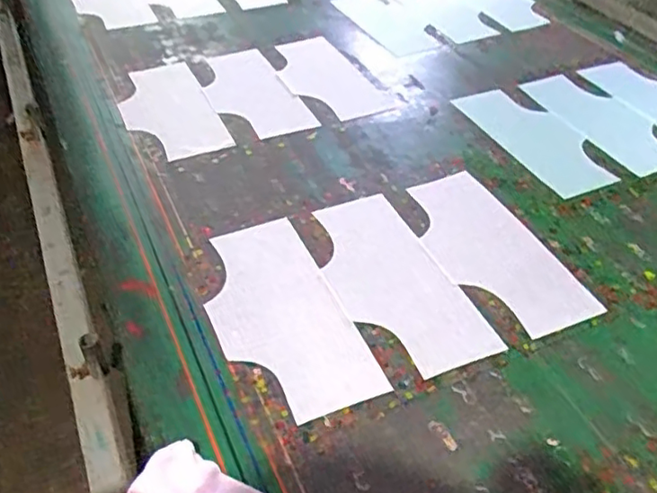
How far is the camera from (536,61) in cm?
128.9

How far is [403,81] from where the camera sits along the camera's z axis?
3.987ft

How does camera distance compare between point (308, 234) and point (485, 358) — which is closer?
point (485, 358)

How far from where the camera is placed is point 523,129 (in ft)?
3.464

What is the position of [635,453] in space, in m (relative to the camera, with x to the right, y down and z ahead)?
(0.316, 0.213, 0.625)

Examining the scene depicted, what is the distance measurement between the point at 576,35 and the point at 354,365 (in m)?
1.027

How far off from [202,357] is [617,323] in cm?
50.8

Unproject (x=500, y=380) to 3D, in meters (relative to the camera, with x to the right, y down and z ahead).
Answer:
(0.192, 0.150, 0.678)

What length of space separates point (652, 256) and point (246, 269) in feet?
1.833

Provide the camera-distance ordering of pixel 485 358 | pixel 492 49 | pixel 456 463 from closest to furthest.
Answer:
1. pixel 456 463
2. pixel 485 358
3. pixel 492 49

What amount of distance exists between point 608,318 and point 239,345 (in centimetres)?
45.7

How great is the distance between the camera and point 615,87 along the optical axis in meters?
1.206

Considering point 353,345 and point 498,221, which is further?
point 498,221

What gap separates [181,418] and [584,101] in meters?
0.952

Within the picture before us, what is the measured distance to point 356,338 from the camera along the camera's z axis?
2.374 ft

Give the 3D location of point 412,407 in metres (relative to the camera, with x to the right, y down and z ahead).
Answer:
(0.090, 0.174, 0.654)

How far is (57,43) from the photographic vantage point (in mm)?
1111

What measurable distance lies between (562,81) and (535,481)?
88.3cm

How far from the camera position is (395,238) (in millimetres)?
854

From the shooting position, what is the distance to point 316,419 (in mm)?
638

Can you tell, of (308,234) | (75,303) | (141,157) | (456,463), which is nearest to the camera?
(456,463)

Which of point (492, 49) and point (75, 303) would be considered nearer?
point (75, 303)

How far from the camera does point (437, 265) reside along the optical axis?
81.5 centimetres
